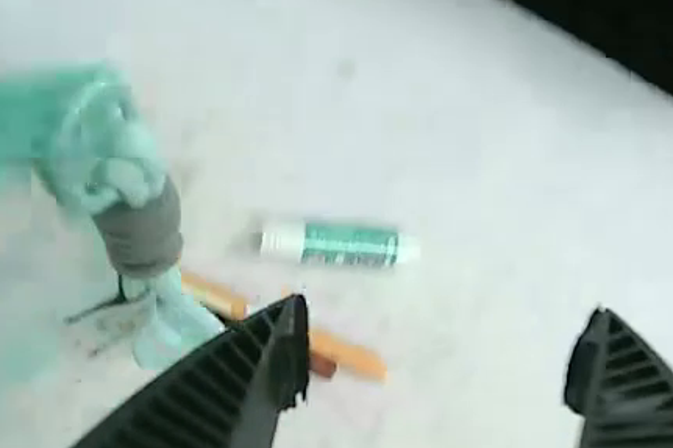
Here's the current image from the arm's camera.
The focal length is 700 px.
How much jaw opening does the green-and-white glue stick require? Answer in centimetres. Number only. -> 2.1
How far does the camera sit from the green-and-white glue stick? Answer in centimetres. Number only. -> 35.2
